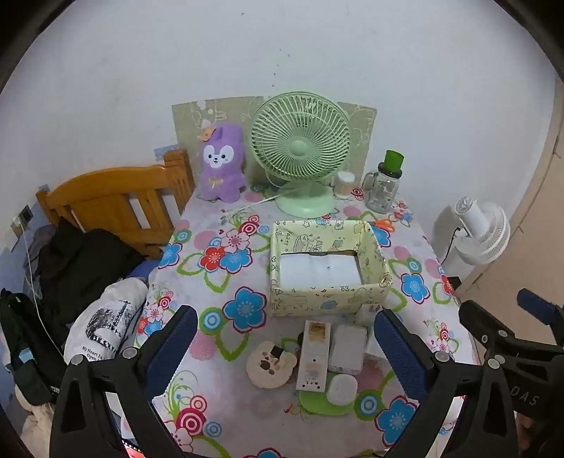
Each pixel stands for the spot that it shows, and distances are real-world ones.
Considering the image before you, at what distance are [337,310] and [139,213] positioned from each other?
0.821 m

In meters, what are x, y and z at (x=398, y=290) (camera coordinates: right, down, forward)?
(0.257, 0.099, 0.432)

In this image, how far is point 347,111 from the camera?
0.525 meters

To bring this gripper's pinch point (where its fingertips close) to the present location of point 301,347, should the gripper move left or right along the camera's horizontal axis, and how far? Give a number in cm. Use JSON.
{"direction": "right", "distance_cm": 3.1}

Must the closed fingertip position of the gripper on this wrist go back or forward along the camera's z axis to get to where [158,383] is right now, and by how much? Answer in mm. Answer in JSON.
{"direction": "back", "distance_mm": 68}

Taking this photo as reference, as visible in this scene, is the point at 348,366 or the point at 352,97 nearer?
the point at 348,366

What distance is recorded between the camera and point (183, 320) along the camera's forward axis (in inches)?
3.65

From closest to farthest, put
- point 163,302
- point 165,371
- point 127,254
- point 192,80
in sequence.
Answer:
point 165,371, point 163,302, point 192,80, point 127,254

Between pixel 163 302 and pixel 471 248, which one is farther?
pixel 471 248

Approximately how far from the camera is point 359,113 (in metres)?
0.526

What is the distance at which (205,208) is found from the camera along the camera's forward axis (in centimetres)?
60.1

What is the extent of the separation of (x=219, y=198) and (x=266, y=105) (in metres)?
0.346

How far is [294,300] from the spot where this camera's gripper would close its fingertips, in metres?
0.212

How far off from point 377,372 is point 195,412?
0.318 metres

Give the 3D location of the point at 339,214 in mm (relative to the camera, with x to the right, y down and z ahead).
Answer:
(158, -89, 600)

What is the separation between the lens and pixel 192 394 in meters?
0.276

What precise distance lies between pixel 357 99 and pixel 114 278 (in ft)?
3.428

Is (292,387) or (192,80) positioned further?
(192,80)

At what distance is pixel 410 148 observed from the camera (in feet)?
1.958

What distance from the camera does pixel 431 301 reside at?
1.335 ft

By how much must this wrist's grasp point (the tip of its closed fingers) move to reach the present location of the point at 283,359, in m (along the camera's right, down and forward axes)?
(-0.001, 0.153, 0.194)

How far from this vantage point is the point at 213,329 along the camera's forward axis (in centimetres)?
36.3

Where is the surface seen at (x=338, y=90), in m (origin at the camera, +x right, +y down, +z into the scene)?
(0.151, -0.437, 0.478)

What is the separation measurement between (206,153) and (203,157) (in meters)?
0.015

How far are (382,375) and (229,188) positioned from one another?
587 mm

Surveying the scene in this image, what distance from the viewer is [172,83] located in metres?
0.426

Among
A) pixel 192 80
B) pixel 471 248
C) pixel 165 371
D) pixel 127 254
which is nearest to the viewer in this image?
pixel 165 371
